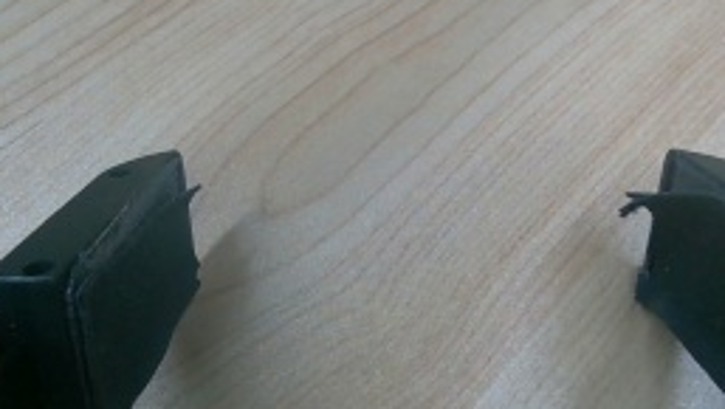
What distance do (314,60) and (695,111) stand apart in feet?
0.246

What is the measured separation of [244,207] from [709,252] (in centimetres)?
7.4

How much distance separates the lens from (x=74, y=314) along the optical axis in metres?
0.064

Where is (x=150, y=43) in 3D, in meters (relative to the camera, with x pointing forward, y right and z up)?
(0.124, -0.043, 0.033)

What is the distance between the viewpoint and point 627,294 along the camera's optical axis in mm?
102

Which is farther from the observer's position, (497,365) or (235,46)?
(235,46)

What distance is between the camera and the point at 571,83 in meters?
0.119

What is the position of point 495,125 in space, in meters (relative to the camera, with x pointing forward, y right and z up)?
(0.116, 0.025, 0.015)

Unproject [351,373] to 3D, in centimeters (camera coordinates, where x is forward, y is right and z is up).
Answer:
(9.8, -0.2, -2.7)

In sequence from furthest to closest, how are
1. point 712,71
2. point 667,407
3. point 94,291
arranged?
point 712,71
point 667,407
point 94,291

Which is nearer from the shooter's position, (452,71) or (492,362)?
(492,362)

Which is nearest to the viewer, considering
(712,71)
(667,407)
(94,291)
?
(94,291)

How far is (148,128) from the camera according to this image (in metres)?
0.117

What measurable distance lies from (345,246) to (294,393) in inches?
1.01

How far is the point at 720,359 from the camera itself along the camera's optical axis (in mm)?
77

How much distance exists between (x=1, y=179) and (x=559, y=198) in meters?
0.102

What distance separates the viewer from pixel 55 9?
0.129m

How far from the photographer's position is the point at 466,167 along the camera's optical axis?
0.368ft

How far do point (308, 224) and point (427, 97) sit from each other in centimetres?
3.4

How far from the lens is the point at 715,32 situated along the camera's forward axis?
0.124 m

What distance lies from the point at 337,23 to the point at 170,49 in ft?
0.112

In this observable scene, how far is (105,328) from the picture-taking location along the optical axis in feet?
0.225
